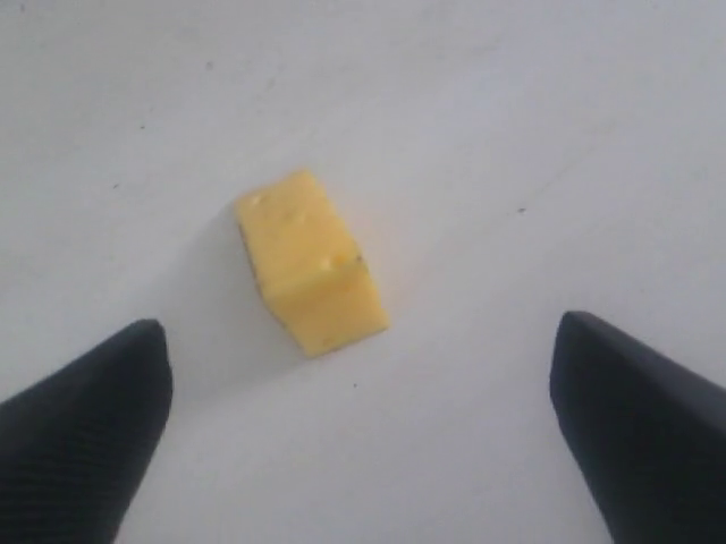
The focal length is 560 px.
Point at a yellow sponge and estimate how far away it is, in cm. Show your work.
Location: (309, 264)
Edges: (258, 287), (356, 243)
Span in the image = sqrt((356 - 258)**2 + (287 - 243)**2) = 107 px
Actual span ~ 3.4 cm
Depth = focal length * actual span / span in the image = 560 * 3.4 / 107 = 17.8 cm
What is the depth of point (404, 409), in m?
0.204
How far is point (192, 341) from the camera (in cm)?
21.7
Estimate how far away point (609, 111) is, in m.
0.227
